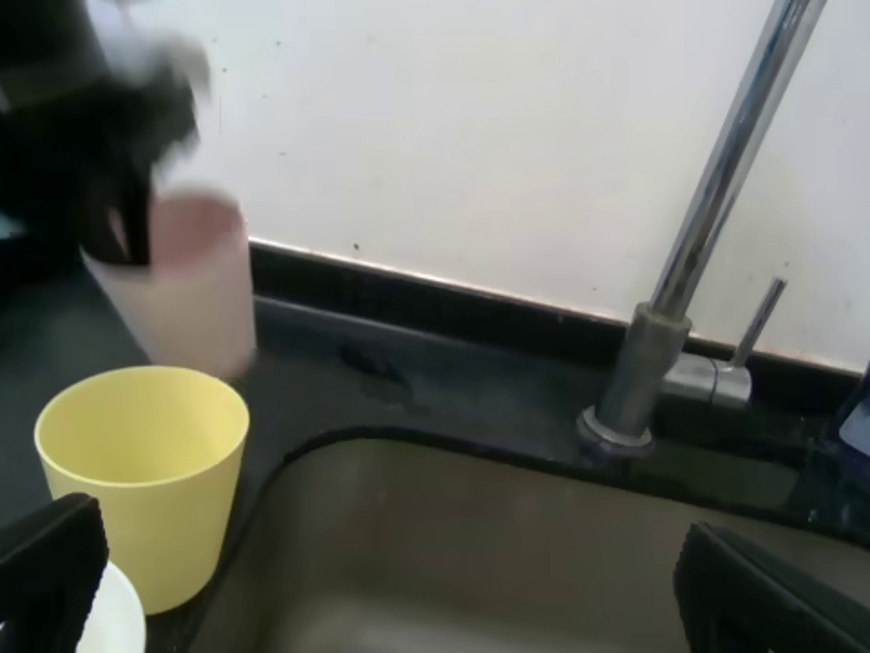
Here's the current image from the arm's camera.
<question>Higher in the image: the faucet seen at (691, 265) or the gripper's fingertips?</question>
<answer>the faucet seen at (691, 265)</answer>
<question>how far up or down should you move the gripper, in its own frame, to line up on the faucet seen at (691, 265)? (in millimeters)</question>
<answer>down by 57 mm</answer>
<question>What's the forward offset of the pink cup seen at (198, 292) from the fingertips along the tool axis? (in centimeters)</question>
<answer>~18.5 cm</answer>
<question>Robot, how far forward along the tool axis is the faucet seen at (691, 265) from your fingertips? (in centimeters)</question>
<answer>~26.7 cm</answer>
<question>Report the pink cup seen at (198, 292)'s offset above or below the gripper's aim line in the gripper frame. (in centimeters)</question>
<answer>down by 4.0 cm</answer>
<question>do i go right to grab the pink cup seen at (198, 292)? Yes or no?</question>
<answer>no</answer>
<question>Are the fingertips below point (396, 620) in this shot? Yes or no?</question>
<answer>no</answer>
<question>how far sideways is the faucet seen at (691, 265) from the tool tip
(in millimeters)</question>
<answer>right by 176 mm</answer>
